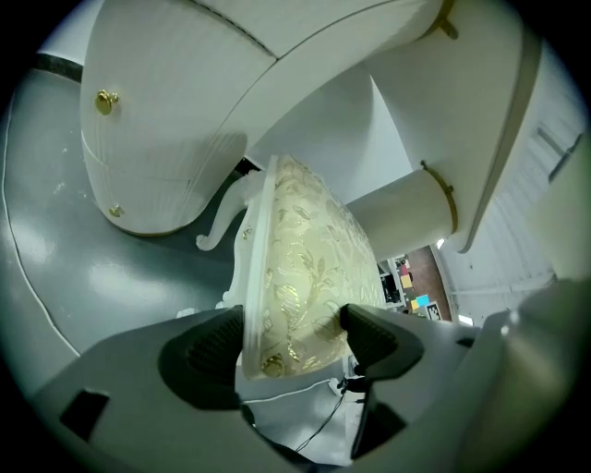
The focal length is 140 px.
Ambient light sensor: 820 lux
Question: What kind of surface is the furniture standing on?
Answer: A smooth, shiny gray floor

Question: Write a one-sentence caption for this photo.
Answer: A robot gripper holds the edge of a cream cushioned seat with a gold floral pattern beside white furniture.

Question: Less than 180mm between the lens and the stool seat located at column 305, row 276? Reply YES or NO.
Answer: YES.

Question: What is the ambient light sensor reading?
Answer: 820 lux

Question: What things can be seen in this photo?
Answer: Gripper, patterned cushioned seat, white furniture with gold knobs, cables, colored notes

